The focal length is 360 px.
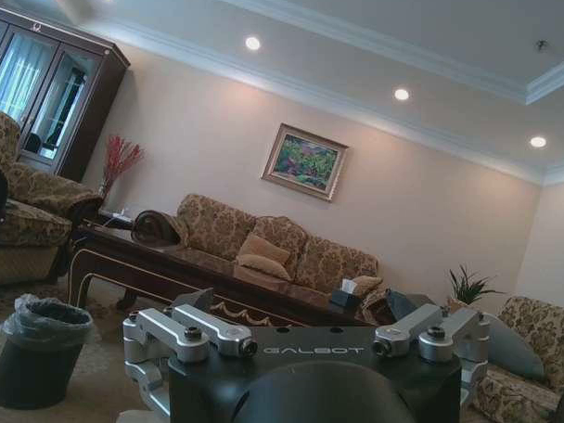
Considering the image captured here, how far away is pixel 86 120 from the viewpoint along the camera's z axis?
3.695 m

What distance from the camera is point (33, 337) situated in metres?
1.103

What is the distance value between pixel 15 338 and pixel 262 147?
3.236 m

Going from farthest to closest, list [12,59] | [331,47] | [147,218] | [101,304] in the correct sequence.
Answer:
1. [12,59]
2. [331,47]
3. [147,218]
4. [101,304]

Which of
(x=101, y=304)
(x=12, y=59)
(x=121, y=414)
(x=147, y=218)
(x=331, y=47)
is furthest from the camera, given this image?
(x=12, y=59)

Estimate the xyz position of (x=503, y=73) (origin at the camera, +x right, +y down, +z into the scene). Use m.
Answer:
(1.865, -1.163, 3.026)

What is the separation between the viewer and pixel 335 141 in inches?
161.06

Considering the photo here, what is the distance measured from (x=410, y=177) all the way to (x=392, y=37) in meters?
1.591

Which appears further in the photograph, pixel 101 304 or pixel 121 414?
pixel 101 304

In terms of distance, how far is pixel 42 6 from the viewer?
396.5 centimetres

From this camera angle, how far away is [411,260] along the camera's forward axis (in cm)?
399.1

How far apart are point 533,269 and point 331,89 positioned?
292.0 centimetres

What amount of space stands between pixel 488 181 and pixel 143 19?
4.275m

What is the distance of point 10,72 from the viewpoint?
12.017 ft

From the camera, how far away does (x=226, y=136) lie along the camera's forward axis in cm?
407.5

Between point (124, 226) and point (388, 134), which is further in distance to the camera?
point (388, 134)

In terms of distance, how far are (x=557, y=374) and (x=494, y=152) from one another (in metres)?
2.772

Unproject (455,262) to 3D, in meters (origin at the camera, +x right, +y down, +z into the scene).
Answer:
(1.919, 0.573, 4.001)

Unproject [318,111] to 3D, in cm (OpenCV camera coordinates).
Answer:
(41.7, -114.1, 414.8)

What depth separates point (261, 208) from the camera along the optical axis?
400.3cm

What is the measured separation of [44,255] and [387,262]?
124.71 inches

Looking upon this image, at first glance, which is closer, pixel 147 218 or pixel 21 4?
pixel 147 218

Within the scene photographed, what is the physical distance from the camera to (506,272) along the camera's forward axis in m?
4.008
